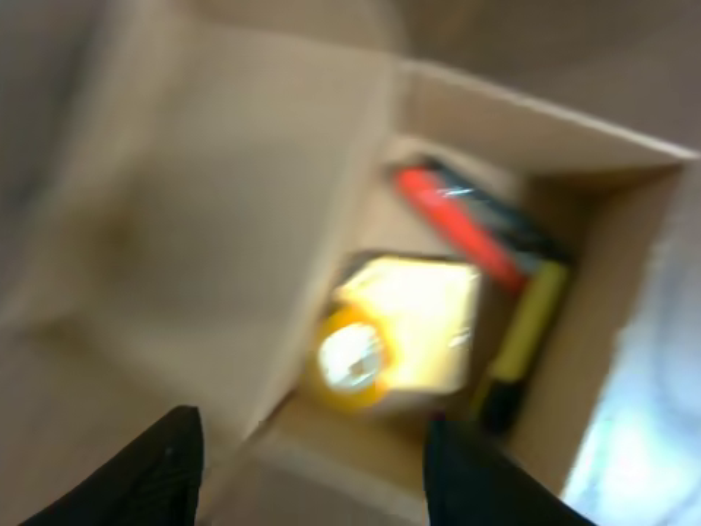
Of pixel x=374, y=444 and pixel x=126, y=38, the one in front from the camera's view is pixel x=374, y=444.
Measured in 3D, the distance from pixel x=462, y=253 to pixel x=126, y=38 is 28.7 cm.
The estimated depth of pixel x=462, y=253 from the camera is 31.0 cm.
